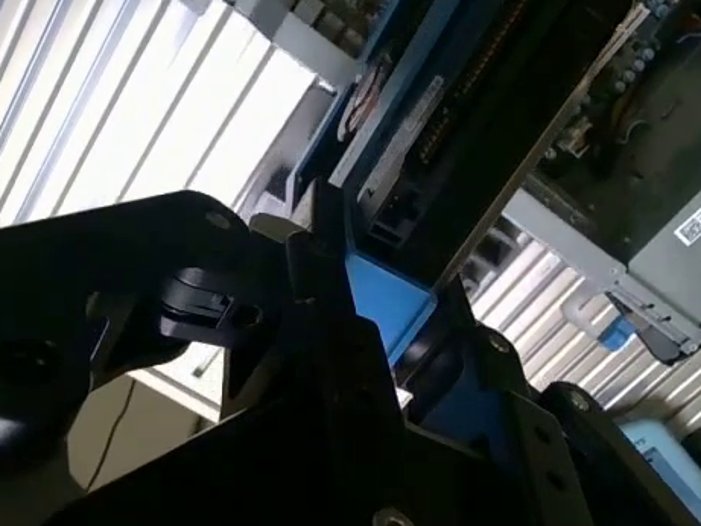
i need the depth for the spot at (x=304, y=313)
9.3 cm.

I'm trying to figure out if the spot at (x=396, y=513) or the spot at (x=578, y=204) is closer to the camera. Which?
The spot at (x=396, y=513).

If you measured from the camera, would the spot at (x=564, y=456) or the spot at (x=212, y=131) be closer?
The spot at (x=564, y=456).

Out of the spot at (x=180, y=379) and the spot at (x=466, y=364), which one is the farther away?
The spot at (x=180, y=379).

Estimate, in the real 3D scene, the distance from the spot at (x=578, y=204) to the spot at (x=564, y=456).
33.4 cm.

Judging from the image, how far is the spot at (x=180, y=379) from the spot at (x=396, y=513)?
54.3 cm.

